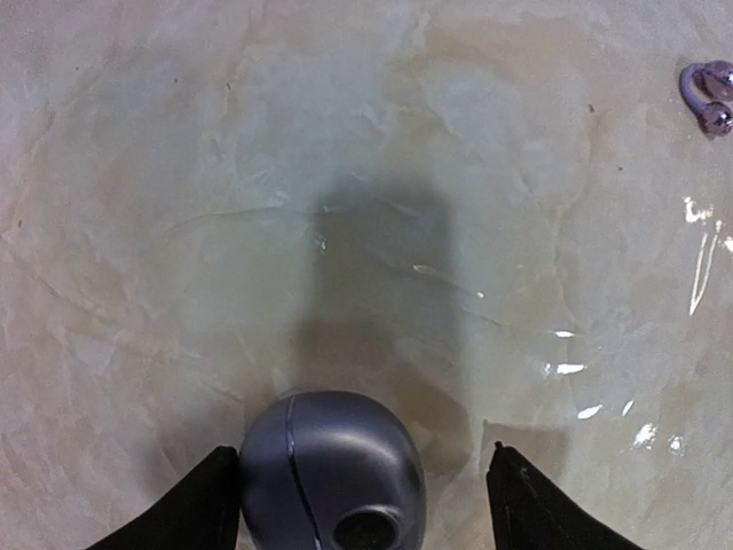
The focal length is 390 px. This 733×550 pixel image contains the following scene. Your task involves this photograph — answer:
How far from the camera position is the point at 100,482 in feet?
0.347

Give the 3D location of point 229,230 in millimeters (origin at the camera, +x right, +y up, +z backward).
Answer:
(-36, 10, -102)

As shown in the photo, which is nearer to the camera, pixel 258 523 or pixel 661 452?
pixel 258 523

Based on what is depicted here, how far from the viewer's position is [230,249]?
0.102 metres

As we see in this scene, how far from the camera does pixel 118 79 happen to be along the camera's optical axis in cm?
9.9

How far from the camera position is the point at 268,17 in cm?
9.8

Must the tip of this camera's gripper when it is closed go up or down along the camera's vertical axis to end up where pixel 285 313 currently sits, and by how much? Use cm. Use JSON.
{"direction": "up", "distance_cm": 4.1}

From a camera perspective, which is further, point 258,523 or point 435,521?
point 435,521

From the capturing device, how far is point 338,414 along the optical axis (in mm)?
85

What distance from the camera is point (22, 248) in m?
0.101

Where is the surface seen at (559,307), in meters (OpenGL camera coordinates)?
(0.057, -0.011, -0.103)

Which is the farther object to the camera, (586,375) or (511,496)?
(586,375)

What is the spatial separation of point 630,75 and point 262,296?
5.44 inches

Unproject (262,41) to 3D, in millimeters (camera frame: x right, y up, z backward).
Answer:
(-29, 67, -99)

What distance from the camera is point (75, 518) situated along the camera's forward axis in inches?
4.21

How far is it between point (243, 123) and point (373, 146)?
37 millimetres

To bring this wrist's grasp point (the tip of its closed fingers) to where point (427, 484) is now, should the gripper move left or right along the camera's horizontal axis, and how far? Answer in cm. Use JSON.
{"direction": "right", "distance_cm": 1.9}

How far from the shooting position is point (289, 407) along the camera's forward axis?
0.286 ft

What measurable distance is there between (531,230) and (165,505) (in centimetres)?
11.2

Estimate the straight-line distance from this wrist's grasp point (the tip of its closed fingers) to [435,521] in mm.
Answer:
40

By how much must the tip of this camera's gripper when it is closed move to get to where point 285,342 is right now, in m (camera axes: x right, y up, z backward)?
(-0.021, 0.033, -0.011)

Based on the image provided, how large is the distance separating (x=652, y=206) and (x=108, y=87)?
181 millimetres

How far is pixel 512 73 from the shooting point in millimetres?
100

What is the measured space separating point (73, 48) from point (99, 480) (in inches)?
6.19

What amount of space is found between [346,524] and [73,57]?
0.551 ft
